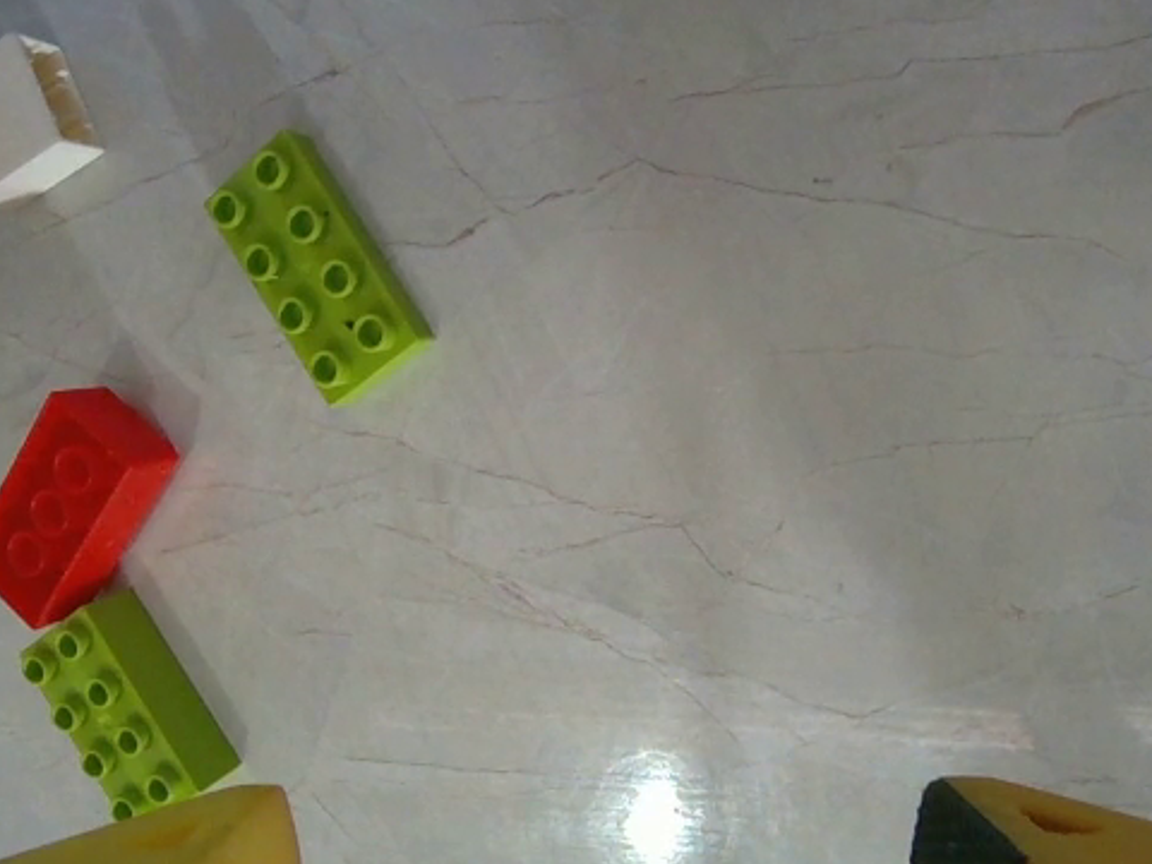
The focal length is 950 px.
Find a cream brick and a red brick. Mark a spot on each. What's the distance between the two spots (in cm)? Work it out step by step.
Cream brick: pixel (10, 121), depth ≈ 24.9 cm
Red brick: pixel (66, 502), depth ≈ 25.7 cm
Difference in the image plane ≈ 10.2 cm
Depth difference = 25.7 - 24.9 = 0.8 cm
Distance = √(difference in the image plane² + depth difference²) = √(10.2² + 0.8²) = 10.2 cm
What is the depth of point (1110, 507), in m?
0.202
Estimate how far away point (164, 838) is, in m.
0.078
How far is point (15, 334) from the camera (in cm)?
28.0
